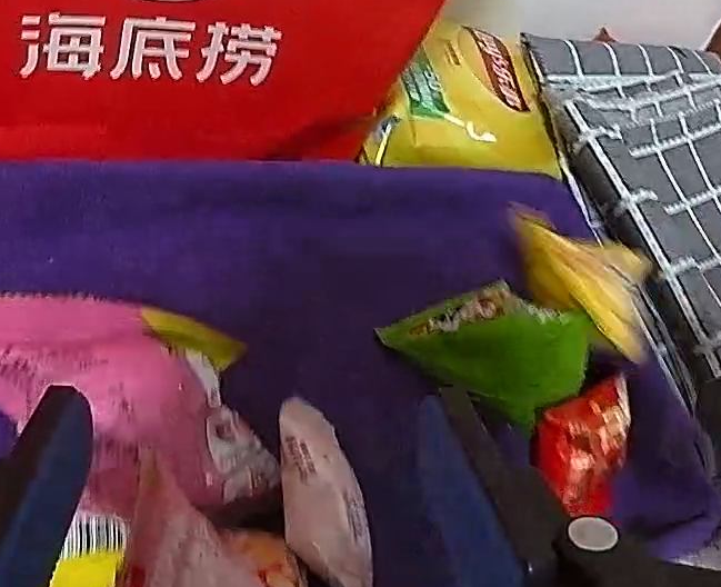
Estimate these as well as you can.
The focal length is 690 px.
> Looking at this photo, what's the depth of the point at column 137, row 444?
Looks like 17.4 cm.
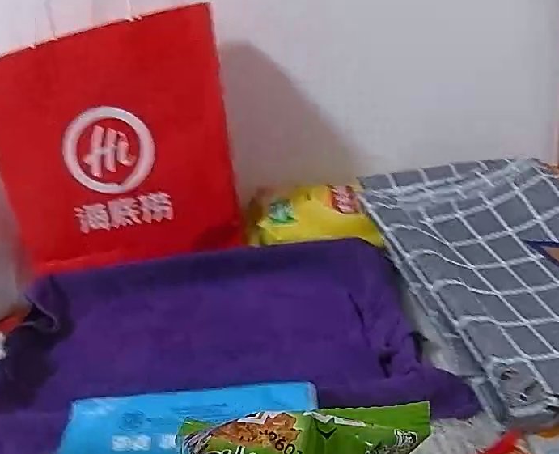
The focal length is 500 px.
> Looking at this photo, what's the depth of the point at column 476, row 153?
Looks like 63.2 cm.
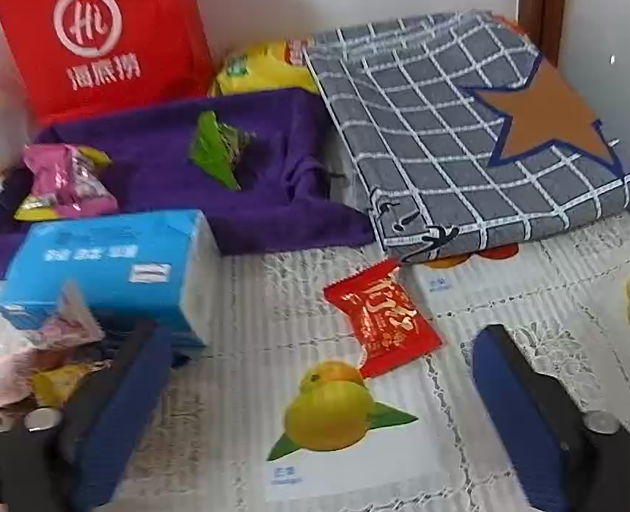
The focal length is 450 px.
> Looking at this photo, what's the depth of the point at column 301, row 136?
Looks like 40.1 cm.
